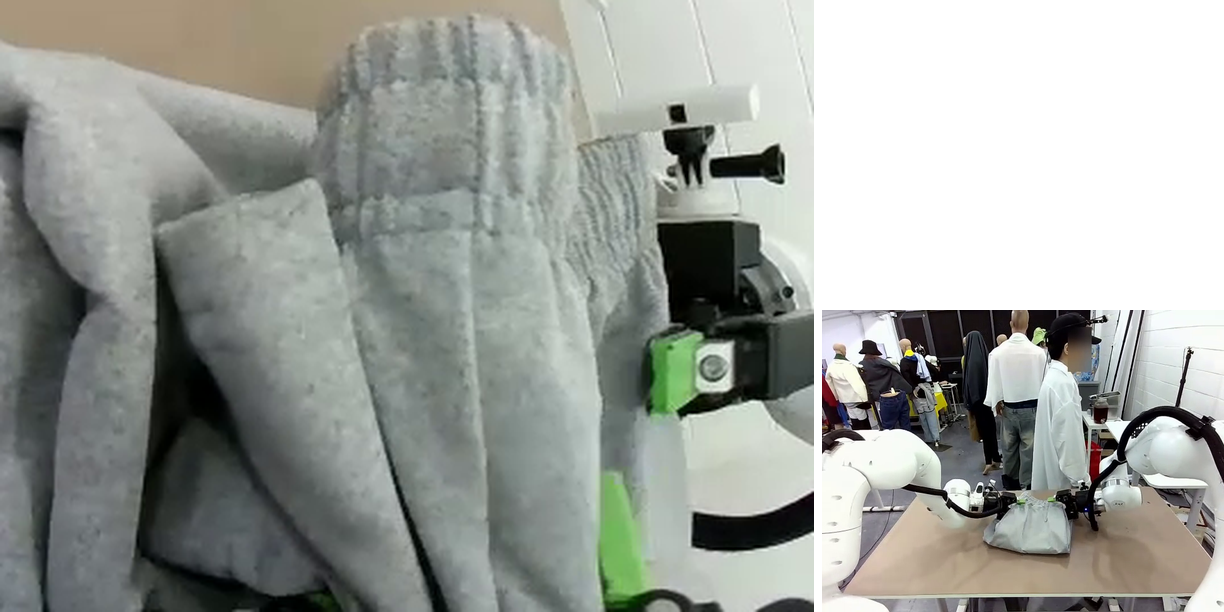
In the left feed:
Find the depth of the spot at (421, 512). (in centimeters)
roughly 9.8 cm

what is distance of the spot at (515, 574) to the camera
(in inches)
roughly 3.9 in

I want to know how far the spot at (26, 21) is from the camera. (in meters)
roughly 0.129 m

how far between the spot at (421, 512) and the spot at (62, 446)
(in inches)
roughly 1.8 in

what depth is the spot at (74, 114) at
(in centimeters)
roughly 9.7 cm

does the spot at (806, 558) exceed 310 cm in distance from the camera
no

